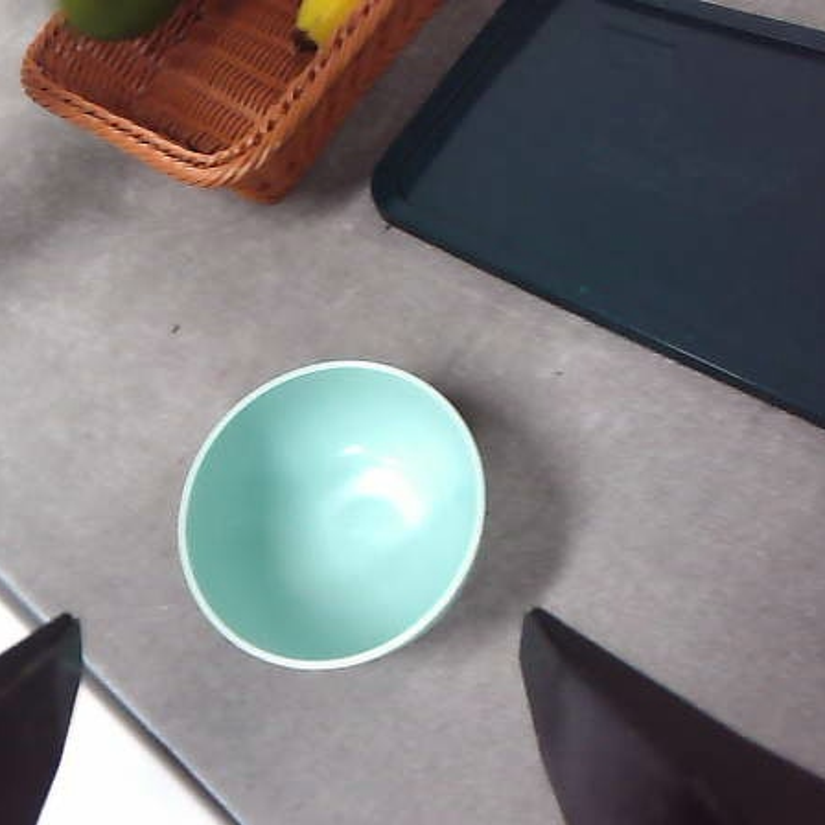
From the viewpoint of the camera, is the black tray seen at (656,164) to the right or left of the teal bowl seen at (332,507)?
right

is the black tray seen at (656,164) down or up from the teal bowl seen at (332,507) in the frame
up

